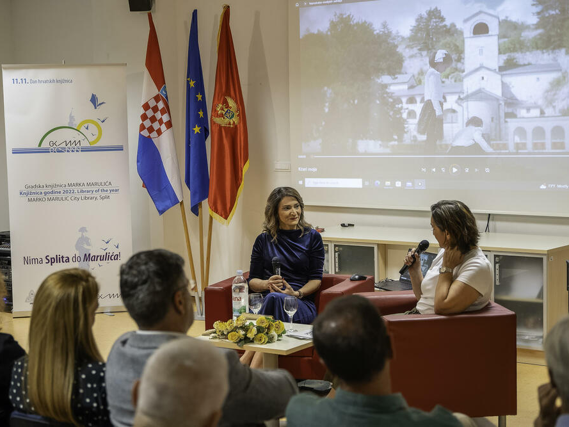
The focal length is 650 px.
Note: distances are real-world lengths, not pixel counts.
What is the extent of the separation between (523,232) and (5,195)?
5091 mm

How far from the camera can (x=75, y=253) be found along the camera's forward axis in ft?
18.7

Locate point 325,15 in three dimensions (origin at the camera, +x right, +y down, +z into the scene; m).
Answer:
(0.36, -1.73, 5.65)

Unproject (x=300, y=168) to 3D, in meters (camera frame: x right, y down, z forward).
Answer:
(0.15, -0.41, 5.91)

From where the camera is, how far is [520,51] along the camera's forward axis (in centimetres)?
475

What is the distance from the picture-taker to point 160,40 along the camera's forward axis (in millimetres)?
6255

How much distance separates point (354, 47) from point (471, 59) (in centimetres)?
103

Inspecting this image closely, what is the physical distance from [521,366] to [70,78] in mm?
4334

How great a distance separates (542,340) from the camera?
4.39m

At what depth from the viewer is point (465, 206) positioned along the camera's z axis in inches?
133

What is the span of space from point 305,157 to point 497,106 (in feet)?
5.71

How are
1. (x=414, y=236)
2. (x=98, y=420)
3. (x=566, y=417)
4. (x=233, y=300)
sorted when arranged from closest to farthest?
(x=566, y=417) < (x=98, y=420) < (x=233, y=300) < (x=414, y=236)

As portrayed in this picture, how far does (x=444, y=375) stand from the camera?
3.20m

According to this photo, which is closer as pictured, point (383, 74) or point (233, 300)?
point (233, 300)

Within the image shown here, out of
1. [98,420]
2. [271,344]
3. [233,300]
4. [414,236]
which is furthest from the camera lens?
[414,236]

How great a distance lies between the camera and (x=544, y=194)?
4.79 metres

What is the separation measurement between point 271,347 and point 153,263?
1475 mm

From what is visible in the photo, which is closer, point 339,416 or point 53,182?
point 339,416

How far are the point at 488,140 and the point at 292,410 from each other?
3.80 meters

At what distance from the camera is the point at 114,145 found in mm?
5766

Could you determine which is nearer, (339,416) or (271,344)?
(339,416)

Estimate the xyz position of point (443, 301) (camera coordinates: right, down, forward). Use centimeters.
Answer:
(79, 44, 324)

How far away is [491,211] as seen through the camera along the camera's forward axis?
5.00 m
